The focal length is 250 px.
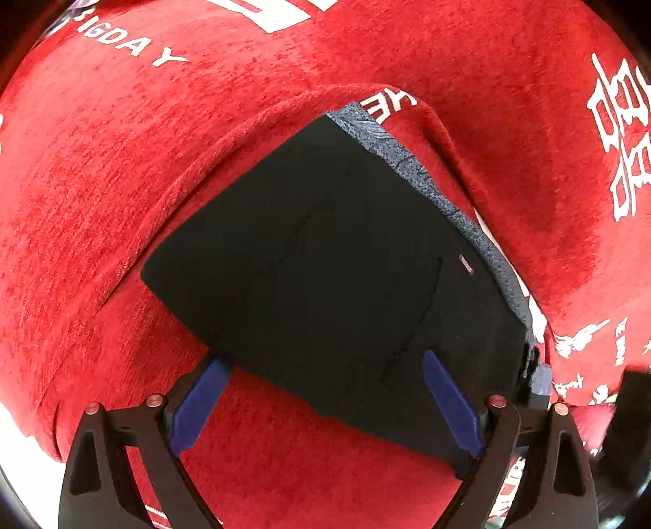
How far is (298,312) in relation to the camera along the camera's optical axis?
0.157 meters

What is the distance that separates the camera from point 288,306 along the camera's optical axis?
0.508 feet

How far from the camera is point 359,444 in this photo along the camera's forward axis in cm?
16.4

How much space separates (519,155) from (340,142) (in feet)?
0.823

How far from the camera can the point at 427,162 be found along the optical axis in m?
0.259

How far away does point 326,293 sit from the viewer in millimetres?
169

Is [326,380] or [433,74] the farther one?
[433,74]

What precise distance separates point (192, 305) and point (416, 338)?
165mm

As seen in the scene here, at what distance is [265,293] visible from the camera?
0.486 ft

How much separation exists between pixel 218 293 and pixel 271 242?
4.7cm

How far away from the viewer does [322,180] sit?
0.182 m

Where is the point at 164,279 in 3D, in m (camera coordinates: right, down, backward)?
(-0.089, 0.001, -0.118)

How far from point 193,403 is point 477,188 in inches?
14.82

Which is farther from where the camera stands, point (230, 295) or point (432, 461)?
point (432, 461)

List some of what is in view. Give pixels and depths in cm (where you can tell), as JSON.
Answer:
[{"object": "cloth", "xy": [228, 134]}, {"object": "cloth-covered worktop", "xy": [122, 183]}, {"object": "folded pants", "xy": [326, 261], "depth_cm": 17.3}]

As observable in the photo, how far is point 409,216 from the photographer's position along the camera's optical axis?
21.1 centimetres

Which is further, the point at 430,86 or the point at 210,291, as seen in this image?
the point at 430,86

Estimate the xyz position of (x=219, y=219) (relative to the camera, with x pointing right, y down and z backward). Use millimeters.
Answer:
(-67, -36, -145)
